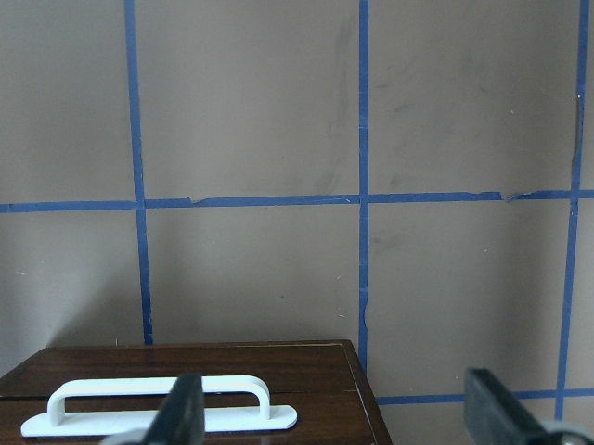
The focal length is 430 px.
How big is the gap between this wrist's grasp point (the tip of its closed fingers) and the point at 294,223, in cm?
32.1

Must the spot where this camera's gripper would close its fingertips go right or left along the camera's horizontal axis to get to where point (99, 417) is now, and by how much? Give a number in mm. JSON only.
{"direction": "left", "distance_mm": 167}

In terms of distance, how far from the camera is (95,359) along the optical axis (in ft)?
1.477

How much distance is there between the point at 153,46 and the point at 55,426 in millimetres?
360

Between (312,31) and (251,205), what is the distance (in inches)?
7.68

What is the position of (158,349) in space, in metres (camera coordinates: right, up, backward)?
(-0.157, -0.142, -0.467)

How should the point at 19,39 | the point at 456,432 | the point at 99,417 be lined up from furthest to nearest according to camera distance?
the point at 456,432, the point at 19,39, the point at 99,417

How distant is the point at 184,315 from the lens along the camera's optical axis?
0.485 meters

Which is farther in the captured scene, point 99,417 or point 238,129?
point 238,129

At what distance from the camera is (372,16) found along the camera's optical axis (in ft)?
1.473

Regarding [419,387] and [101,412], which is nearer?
[101,412]

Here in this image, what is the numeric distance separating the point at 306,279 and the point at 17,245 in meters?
0.321

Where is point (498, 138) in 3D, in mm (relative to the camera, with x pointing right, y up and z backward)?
(215, 89, -470)

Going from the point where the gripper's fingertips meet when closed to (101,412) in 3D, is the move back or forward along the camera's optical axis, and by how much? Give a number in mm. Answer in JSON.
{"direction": "forward", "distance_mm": 178}

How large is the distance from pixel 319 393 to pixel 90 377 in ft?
0.724

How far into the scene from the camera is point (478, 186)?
1.563ft

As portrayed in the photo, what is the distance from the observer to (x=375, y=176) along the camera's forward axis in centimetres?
47.1

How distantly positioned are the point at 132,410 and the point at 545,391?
18.19 inches

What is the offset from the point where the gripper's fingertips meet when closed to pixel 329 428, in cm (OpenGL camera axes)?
(1.0, -9.8, -16.4)

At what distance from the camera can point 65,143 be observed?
456 millimetres

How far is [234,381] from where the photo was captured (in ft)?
1.044

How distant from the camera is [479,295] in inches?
19.41

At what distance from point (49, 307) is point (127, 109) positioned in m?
0.238

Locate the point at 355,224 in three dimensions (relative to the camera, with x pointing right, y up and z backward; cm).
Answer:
(5.9, -0.6, -47.7)

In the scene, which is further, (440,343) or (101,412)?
(440,343)

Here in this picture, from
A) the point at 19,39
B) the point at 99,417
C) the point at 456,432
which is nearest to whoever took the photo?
the point at 99,417

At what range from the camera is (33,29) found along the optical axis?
1.441 ft
